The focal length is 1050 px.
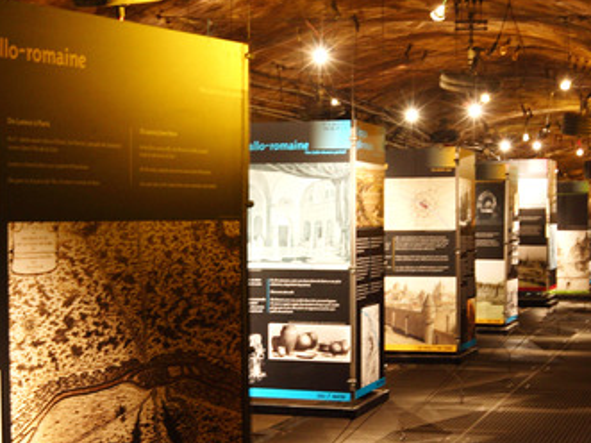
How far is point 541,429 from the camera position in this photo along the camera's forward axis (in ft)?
29.5

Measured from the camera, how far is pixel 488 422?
9323 millimetres

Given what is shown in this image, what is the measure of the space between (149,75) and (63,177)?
58 centimetres

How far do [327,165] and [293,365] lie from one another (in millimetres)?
1826

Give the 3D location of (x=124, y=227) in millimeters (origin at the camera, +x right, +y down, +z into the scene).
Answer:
(-661, 24, 4034)

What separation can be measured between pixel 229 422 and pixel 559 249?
825 inches

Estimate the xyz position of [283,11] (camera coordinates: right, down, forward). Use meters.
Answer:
(-0.15, -2.45, 12.17)

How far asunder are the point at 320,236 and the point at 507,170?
8713 millimetres

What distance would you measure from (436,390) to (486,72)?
900 cm

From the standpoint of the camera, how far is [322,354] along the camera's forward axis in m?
9.34

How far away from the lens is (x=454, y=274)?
13069 millimetres

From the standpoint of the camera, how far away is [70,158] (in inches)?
152

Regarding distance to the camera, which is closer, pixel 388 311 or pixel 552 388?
pixel 552 388

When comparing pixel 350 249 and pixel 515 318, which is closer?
pixel 350 249

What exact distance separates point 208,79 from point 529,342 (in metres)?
11.9

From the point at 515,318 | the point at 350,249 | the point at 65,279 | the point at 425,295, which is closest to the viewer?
the point at 65,279

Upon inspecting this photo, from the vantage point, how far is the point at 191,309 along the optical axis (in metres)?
4.34

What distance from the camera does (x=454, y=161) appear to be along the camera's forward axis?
13060 mm

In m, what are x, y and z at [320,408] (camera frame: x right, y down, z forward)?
(0.22, 1.67, 9.40)

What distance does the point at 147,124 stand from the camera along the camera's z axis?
13.6ft

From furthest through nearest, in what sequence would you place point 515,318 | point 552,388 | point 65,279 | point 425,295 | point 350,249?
point 515,318 → point 425,295 → point 552,388 → point 350,249 → point 65,279

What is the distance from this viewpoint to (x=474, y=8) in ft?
41.0
